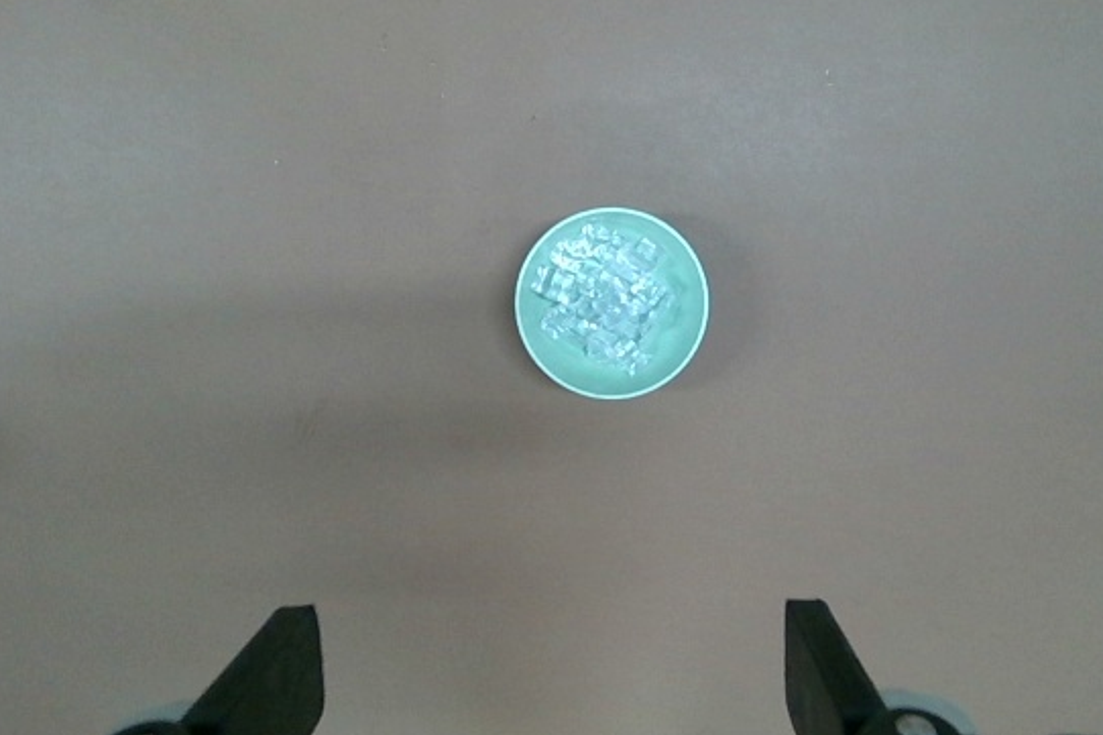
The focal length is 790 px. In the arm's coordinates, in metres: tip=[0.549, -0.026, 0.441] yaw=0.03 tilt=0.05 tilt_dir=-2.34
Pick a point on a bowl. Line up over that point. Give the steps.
Bowl: at (611, 306)
Where the gripper would land: (605, 323)
Offset right in the picture ≈ 0.003 m
Offset up in the picture ≈ 0.013 m
Picture right, in the arm's axes = (cos(yaw), sin(yaw)) = (cos(0.03), sin(0.03)) = (1.000, 0.030)
Picture up, in the arm's axes = (-sin(yaw), cos(yaw)) = (-0.030, 1.000)
Move = offset right × picture right + offset up × picture up = 0.003 × (1.000, 0.030) + 0.013 × (-0.030, 1.000) = (0.003, 0.013) m
New position = tip + move = (0.549, -0.026) + (0.003, 0.013) = (0.552, -0.013) m
Distance to move = √(0.003² + 0.013²) = 0.013 m
Lined up already (within 0.02 m)? 0.013 < 0.02, so yes
